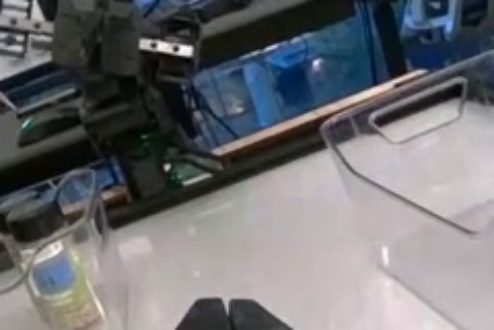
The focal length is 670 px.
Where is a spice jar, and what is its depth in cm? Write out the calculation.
Location: (62, 293)
Edge pixels: (27, 275), (79, 255)
Span in pixels = √((79 − 27)² + (275 − 255)²) = 56 px
Physical span ≈ 4.6 cm
Distance = focal length × physical span ÷ span in pixels = 670 × 4.6 ÷ 56 = 55.0 cm
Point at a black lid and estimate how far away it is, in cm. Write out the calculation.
Location: (36, 219)
Edge pixels: (9, 232), (59, 207)
Span in pixels = √((59 − 9)² + (232 − 207)²) = 56 px
Physical span ≈ 4.7 cm
Distance = focal length × physical span ÷ span in pixels = 670 × 4.7 ÷ 56 = 56.2 cm
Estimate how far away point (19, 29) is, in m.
0.57
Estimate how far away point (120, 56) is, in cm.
57.4
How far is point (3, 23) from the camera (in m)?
0.61
